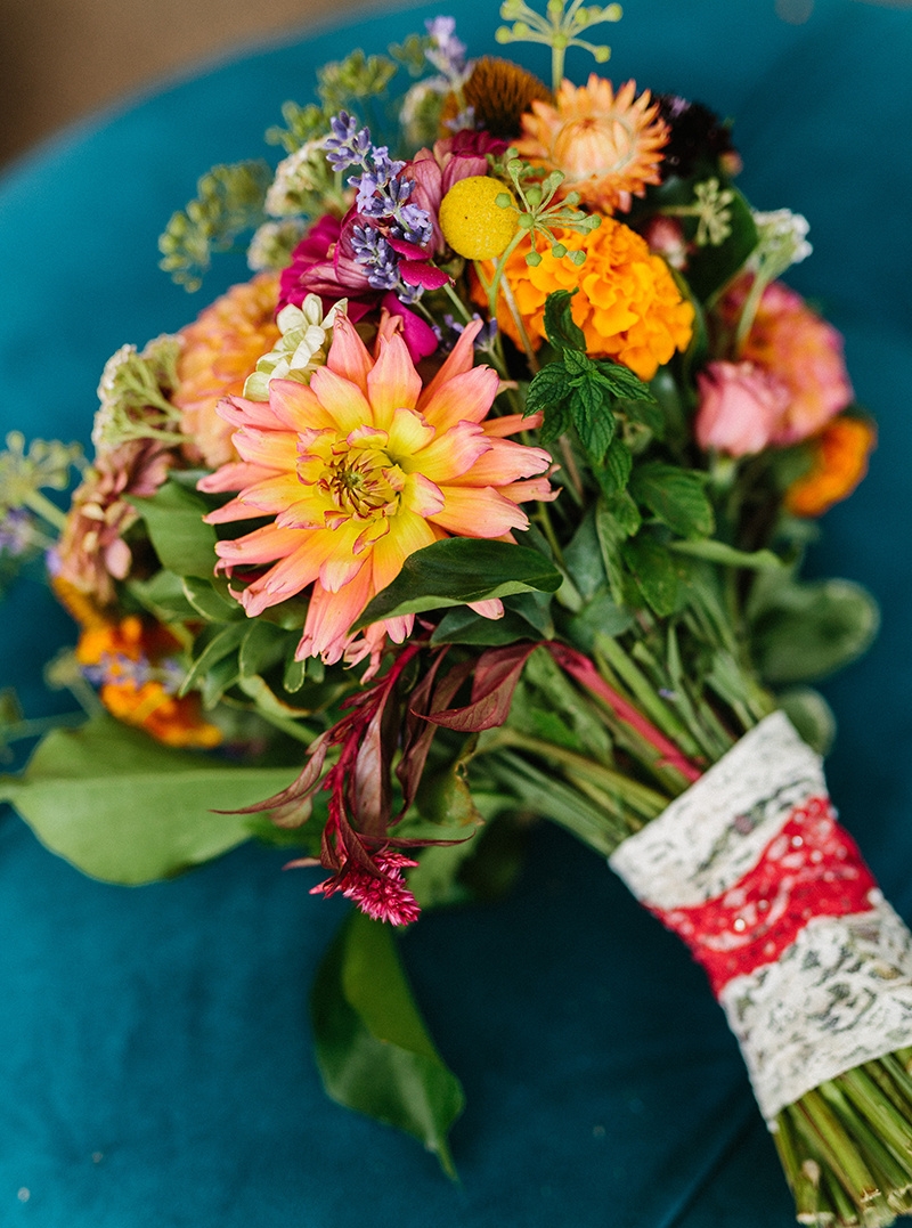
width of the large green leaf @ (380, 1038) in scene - 1.5 inches
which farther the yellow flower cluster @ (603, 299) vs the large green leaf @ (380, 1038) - the large green leaf
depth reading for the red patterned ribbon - 20.5 inches
